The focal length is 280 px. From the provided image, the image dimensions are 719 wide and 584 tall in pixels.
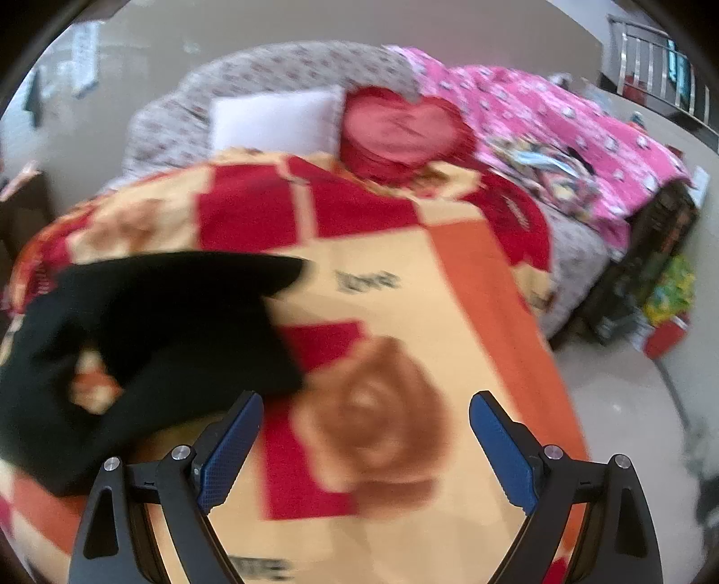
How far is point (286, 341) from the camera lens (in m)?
0.205

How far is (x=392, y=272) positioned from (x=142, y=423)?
25.5cm

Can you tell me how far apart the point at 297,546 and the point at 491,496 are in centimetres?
12.6

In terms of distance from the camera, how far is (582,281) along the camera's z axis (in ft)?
1.826

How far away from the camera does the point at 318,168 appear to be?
0.421m

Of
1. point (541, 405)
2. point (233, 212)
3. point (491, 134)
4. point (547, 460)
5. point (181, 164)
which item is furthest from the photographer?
point (491, 134)

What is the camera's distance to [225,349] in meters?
0.179

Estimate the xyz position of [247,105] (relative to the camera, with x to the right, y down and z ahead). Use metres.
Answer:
(-0.342, -0.642, 0.599)

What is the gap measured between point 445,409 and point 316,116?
0.821m

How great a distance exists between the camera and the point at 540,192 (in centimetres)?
52.3

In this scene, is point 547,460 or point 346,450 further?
point 346,450

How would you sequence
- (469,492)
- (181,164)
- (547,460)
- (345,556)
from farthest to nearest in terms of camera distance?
(181,164) > (469,492) > (345,556) > (547,460)

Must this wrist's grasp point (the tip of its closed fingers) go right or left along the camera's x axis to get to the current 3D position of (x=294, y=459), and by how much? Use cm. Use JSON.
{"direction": "left", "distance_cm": 4.4}

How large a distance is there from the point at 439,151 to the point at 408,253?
0.579 meters

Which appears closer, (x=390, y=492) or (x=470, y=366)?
(x=390, y=492)

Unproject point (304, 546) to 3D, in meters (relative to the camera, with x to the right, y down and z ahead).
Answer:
(-0.034, 0.135, 0.120)

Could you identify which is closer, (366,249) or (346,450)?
(346,450)

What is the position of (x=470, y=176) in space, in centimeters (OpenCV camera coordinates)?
(25.0, -32.5, 53.9)

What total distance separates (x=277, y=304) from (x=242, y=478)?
0.513ft

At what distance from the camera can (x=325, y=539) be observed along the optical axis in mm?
125

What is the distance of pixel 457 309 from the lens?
24.6 cm

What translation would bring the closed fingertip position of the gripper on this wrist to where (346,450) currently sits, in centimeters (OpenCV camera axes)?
(-1.1, 4.9, 3.7)

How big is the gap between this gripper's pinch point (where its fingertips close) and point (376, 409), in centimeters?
6.4

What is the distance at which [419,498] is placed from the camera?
0.144 m

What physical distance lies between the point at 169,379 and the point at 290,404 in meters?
0.087

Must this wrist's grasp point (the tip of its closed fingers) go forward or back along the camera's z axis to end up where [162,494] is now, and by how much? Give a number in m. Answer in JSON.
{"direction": "back", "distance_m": 0.083}

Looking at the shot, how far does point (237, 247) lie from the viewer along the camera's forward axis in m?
0.279
